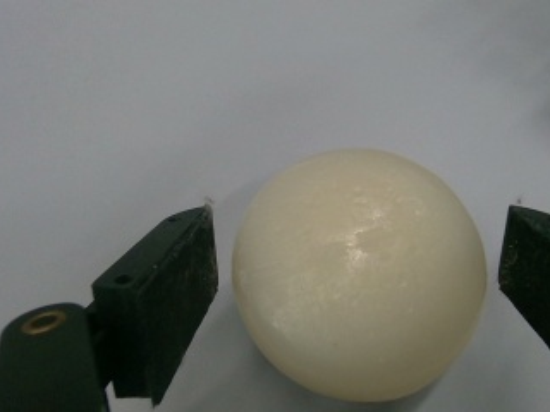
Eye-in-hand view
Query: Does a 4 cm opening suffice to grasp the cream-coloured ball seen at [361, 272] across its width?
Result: no
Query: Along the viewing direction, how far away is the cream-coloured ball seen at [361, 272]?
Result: about 3.4 in
